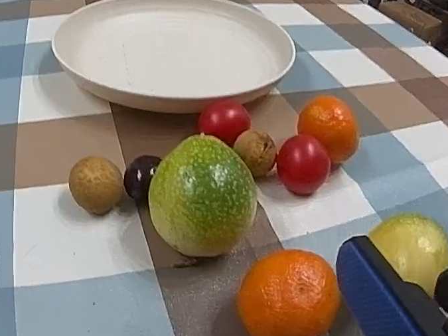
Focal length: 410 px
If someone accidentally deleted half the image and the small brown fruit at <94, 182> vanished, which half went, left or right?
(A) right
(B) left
(B)
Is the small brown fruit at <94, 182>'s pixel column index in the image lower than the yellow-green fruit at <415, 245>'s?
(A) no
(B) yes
(B)
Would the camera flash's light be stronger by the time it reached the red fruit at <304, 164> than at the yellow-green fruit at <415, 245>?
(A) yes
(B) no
(B)
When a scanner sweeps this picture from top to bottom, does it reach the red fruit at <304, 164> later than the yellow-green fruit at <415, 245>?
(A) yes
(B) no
(B)
